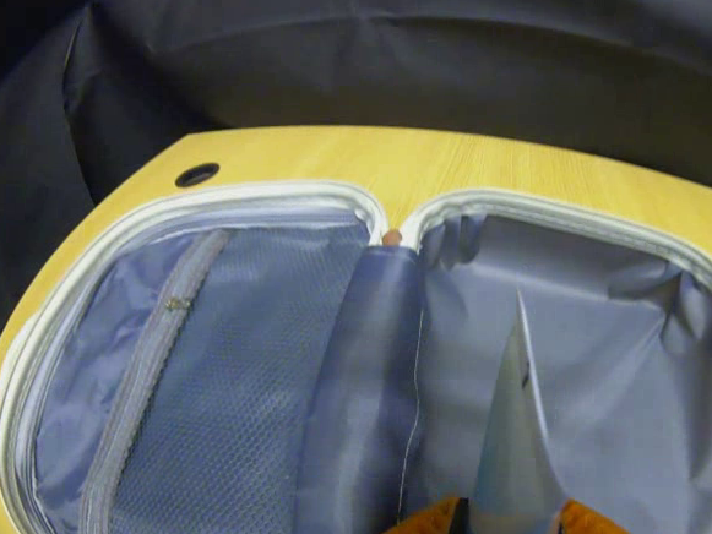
What's the distance to point (473,257) from the camera position (cm)?
Approx. 24.1 cm.

Identify the one closer to the camera: point (229,294) or point (471,116).
Point (229,294).

How much distance separates the camera from point (315,208) (cm)?
Approx. 22.7 cm.

Tell me how far into the scene point (254,272) sits, measured from the camera. Measure in cm.
Approx. 21.3 cm.

Guess how far point (661,170) is from the lens. Measure in cm.
Approx. 37.9 cm.

Please tell me the depth of point (590,446) as seen from the camera. Measure in cm.
Approx. 14.8 cm.

